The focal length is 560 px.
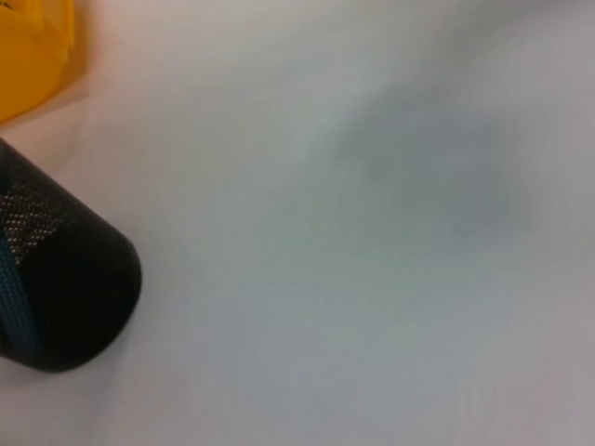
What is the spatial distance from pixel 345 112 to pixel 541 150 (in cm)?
9.9

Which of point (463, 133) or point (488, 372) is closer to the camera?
point (488, 372)

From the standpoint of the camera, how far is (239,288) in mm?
271

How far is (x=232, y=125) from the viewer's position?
12.80 inches

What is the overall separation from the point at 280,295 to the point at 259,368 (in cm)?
3.4

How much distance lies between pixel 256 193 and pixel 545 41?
0.16 m

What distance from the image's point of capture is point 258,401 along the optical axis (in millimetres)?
242

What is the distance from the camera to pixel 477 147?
0.877 ft

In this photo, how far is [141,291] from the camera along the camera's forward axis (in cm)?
28.9

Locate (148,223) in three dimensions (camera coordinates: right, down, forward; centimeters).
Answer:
(-7.8, -0.1, 30.9)

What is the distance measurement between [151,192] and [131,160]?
3.1 centimetres

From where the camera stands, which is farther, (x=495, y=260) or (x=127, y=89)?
(x=127, y=89)

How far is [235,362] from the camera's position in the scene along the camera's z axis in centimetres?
25.4

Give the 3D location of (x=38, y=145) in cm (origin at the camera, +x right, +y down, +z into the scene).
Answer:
(-16.4, -5.2, 37.1)

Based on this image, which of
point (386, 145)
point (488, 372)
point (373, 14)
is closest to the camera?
point (488, 372)

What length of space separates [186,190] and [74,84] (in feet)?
0.47

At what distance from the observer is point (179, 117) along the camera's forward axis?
0.34 m

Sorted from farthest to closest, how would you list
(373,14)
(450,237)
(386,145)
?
(373,14) > (386,145) > (450,237)

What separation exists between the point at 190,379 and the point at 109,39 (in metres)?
0.26

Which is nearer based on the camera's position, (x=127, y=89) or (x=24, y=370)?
(x=24, y=370)

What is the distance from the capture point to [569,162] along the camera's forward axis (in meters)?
0.25

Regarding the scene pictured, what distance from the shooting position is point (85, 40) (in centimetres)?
41.1

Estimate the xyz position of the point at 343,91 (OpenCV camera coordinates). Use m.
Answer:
(0.029, -0.073, 0.311)
